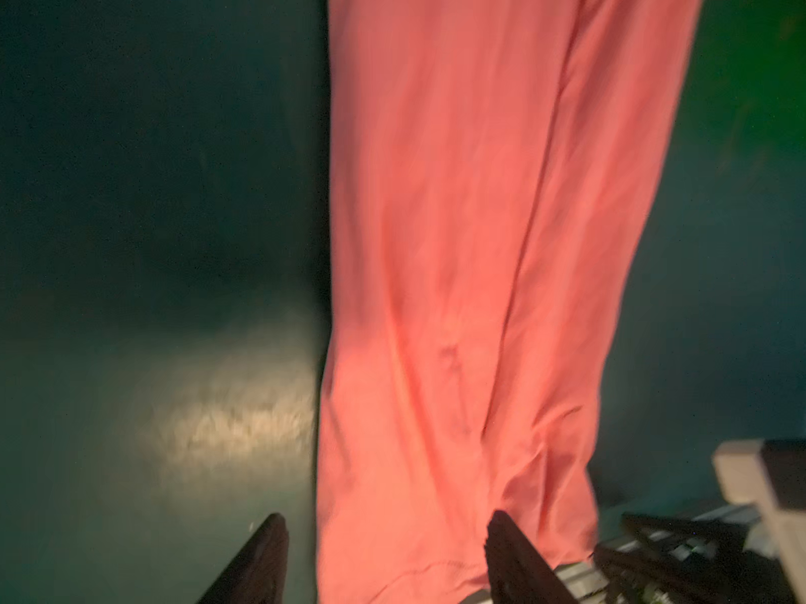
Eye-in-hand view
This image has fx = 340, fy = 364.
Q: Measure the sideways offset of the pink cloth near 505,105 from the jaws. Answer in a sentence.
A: Lining my fingers up with the pink cloth near 505,105 takes a sideways move of 62 mm right.
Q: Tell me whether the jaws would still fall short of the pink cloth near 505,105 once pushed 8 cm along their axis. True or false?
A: True.
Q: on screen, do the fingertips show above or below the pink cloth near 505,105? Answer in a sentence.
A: The fingertips appear below the pink cloth near 505,105 in the camera image.
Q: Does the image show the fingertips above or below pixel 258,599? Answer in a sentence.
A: In the image, the fingertips are above pixel 258,599.
